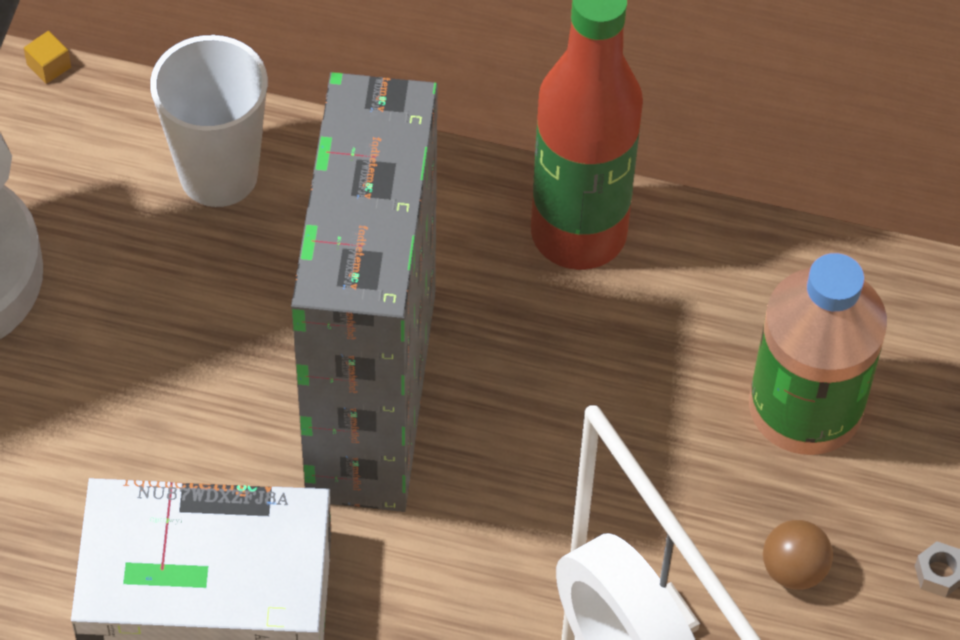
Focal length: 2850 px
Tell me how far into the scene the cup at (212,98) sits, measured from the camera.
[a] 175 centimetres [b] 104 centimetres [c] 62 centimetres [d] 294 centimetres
a
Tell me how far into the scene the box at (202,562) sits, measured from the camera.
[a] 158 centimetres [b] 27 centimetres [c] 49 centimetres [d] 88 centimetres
a
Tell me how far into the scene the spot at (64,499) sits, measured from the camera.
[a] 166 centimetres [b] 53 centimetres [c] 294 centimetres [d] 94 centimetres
a
